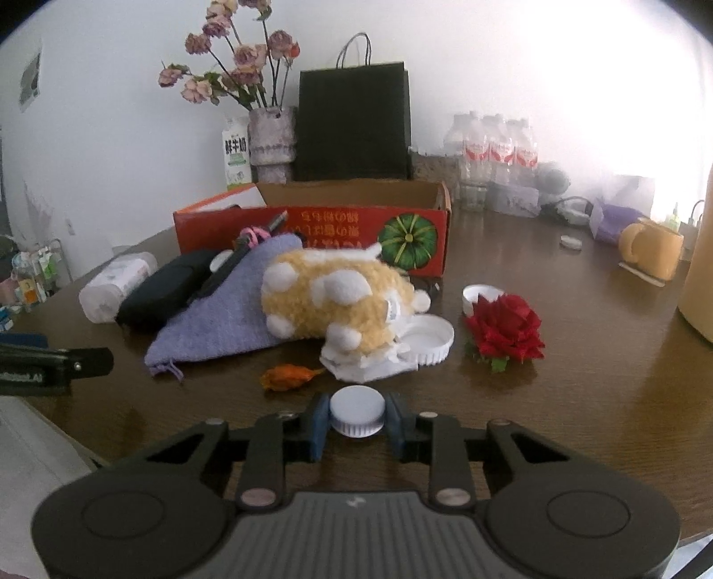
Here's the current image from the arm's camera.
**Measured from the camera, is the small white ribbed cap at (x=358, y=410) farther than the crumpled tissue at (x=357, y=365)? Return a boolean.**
false

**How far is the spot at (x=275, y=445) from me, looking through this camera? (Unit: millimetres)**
The camera is 77 mm from the spot at (x=275, y=445).

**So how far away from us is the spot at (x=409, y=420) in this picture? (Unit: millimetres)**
It's 105 mm away.

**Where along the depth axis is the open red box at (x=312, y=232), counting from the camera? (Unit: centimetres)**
I'd say 33.5 cm.

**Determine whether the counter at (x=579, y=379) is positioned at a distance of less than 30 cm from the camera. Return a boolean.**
true

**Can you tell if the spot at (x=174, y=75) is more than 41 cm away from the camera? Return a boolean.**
true

